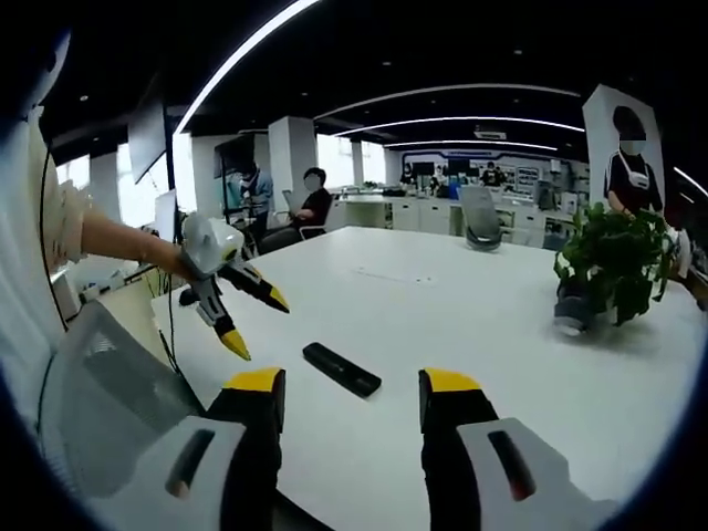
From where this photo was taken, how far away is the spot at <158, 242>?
24.3cm

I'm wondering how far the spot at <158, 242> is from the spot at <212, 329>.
30.0cm

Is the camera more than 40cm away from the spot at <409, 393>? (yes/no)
no

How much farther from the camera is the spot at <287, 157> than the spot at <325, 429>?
292.0cm

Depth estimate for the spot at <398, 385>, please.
31.7cm

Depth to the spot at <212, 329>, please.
47.2cm

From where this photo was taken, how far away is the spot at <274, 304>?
35.3cm

